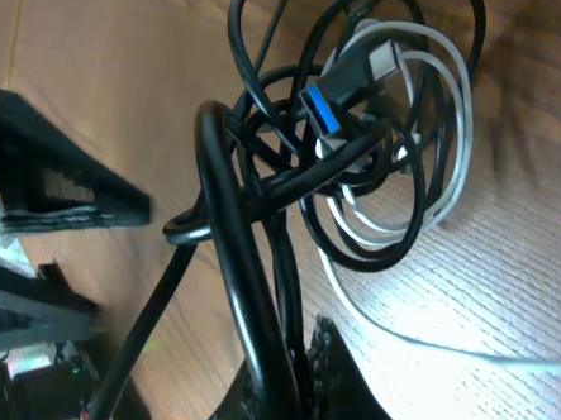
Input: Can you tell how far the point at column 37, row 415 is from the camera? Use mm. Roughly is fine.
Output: 409 millimeters.
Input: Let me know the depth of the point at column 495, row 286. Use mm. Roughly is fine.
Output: 195 millimeters.
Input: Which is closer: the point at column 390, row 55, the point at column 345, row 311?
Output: The point at column 390, row 55.
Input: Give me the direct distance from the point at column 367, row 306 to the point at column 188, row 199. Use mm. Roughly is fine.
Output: 197 millimeters.
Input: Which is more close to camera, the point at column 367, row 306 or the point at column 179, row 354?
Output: The point at column 367, row 306.
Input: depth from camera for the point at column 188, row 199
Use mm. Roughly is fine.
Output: 370 millimeters.
